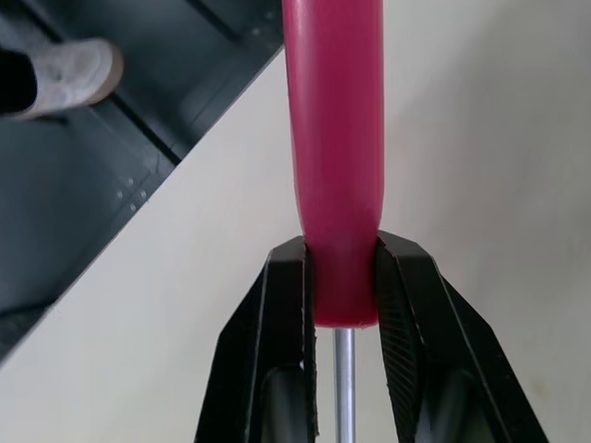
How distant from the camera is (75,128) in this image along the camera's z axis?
93.1cm

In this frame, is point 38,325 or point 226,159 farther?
point 38,325

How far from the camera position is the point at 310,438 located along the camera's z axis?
64 millimetres

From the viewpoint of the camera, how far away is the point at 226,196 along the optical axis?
150 mm

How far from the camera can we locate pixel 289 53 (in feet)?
0.261

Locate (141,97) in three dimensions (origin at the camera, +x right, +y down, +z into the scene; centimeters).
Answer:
(-35.7, -28.8, 90.6)

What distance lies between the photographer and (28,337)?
0.581ft

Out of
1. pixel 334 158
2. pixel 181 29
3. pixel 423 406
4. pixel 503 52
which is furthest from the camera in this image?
pixel 181 29

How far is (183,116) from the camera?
898 millimetres

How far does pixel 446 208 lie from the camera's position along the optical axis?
133 millimetres

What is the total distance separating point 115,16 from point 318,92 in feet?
3.332

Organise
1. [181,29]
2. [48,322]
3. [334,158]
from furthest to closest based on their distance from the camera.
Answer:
[181,29] → [48,322] → [334,158]

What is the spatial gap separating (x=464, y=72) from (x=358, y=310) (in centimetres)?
9.1

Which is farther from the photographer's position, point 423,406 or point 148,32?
point 148,32

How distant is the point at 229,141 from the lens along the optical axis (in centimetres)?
14.6

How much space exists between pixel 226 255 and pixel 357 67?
97 mm

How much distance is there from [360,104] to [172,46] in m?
0.933

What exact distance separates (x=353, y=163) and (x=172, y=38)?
940 millimetres

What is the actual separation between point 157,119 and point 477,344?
3.119ft

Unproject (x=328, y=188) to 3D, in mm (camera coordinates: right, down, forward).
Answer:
(7, -7, 83)

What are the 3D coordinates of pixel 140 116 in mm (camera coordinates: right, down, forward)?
(-361, -245, 913)

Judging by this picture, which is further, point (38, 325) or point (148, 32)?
point (148, 32)

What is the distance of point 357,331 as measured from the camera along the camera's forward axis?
13.8 centimetres
